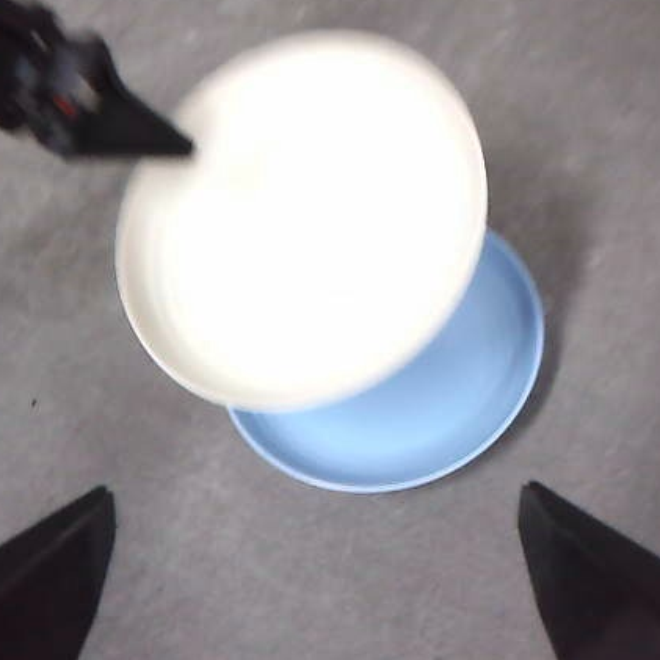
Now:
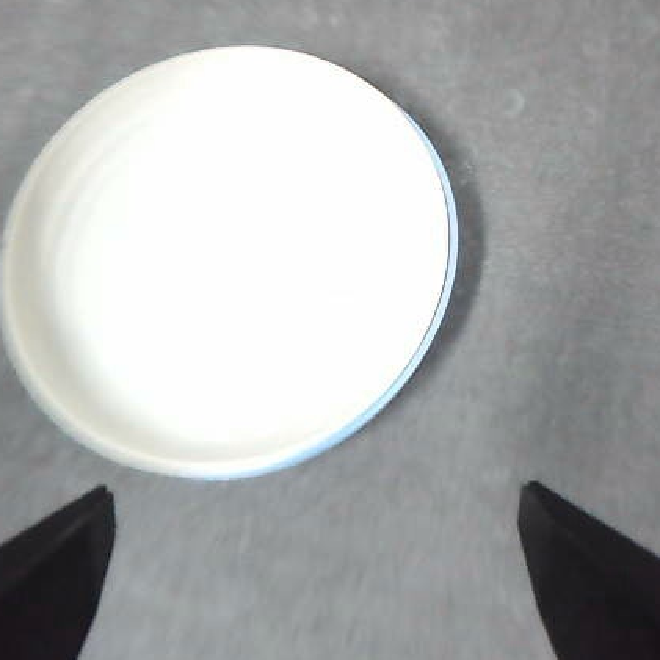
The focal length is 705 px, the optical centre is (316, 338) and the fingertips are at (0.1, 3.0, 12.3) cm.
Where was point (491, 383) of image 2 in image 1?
[552, 462]
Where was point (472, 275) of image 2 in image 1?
[547, 380]
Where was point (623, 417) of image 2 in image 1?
[651, 501]
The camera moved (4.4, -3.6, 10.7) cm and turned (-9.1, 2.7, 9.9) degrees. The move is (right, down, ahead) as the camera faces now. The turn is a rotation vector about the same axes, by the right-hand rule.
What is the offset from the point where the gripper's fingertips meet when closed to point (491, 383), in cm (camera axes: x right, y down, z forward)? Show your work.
In image 1: (552, 462)
Lens distortion: small
Corrected for the turn = (552, 462) rotated by (9.1, -2.7, -9.9) degrees = (521, 310)
Parallax in y = 310 - 383 = -73 px
Pixels from centre = 310 - 338 = -28 px
Depth = (focal length × move down - pixels from centre × move ahead) / parallax = (705 × (-3.6) - (-28) × 10.7) / (-73) = (-2538 - (-299.6)) / (-73) = -2238.4 / (-73) = 30.7 cm
Right of the camera = (x - centre x) × depth / focal length = (491 - 316) × 30.7 / 705 = 7.6 cm
Down from the camera = (y - centre y) × depth / focal length = (383 - 338) × 30.7 / 705 = 2.0 cm
Offset = (right, down, depth) - fingertips = (7.6, 2.0, 30.7) - (0.1, 3.0, 12.3) = (7.5, -1.0, 18.4) cm
Between the fingers? no
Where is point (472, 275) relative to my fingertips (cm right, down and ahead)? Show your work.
In image 1: (547, 380)
Lens distortion: small
Corrected for the turn = (547, 380) rotated by (9.1, -2.7, -9.9) degrees = (507, 231)
Parallax in y = 231 - 275 = -44 px
Pixels from centre = 231 - 338 = -107 px
Depth = (focal length × move down - pixels from centre × move ahead) / parallax = (705 × (-3.6) - (-107) × 10.7) / (-44) = (-2538 - (-1144.9)) / (-44) = -1393.1 / (-44) = 31.7 cm
Right of the camera = (x - centre x) × depth / focal length = (472 - 316) × 31.7 / 705 = 7.0 cm
Down from the camera = (y - centre y) × depth / focal length = (275 - 338) × 31.7 / 705 = -2.8 cm
Offset = (right, down, depth) - fingertips = (7.0, -2.8, 31.7) - (0.1, 3.0, 12.3) = (6.9, -5.8, 19.4) cm
Between the fingers? no
